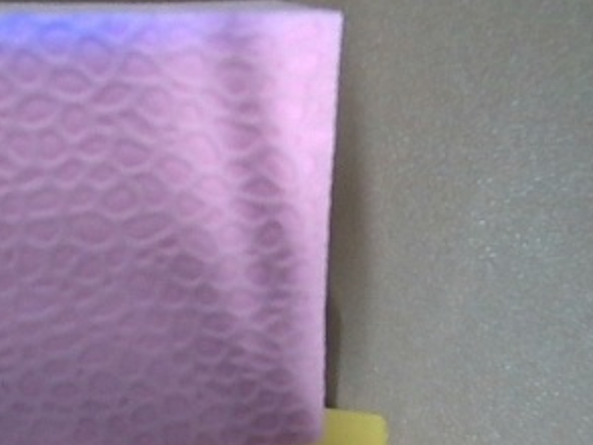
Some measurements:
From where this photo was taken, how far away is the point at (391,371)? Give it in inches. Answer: About 7.0 in.
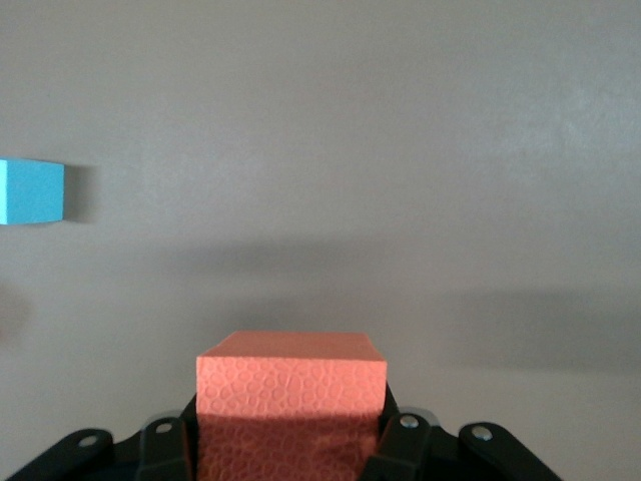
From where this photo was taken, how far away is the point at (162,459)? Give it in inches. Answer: About 3.7 in.
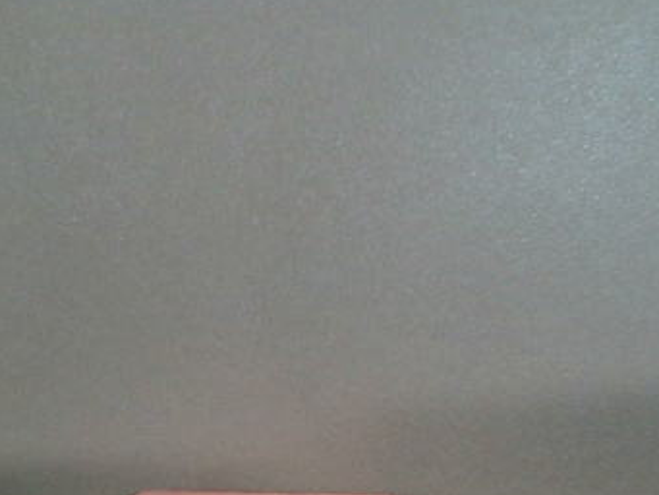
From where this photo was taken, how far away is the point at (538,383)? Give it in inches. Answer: About 7.2 in.
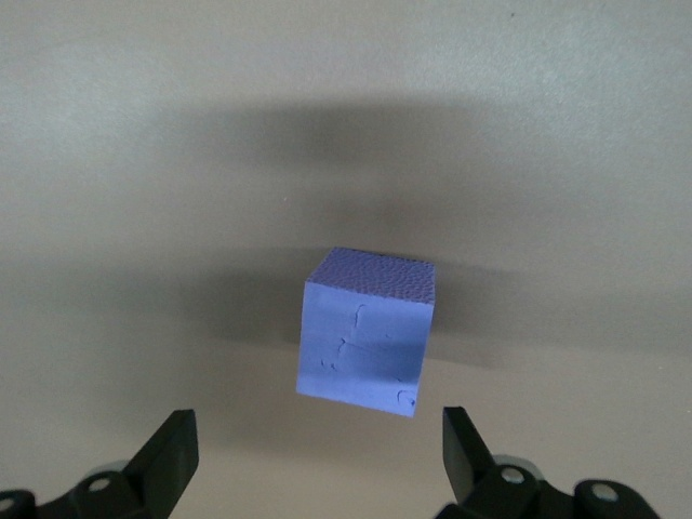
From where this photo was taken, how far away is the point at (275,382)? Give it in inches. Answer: About 11.3 in.
